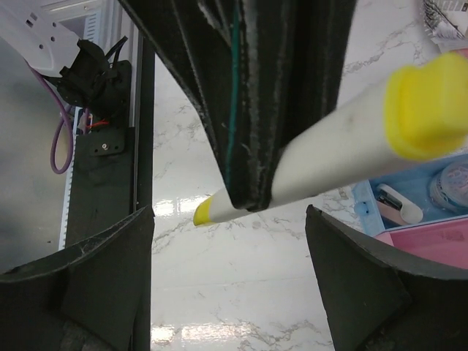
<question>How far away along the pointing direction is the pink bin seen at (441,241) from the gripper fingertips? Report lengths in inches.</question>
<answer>Roughly 3.6 inches</answer>
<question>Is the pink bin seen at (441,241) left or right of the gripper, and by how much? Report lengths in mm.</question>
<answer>Right: 276 millimeters</answer>
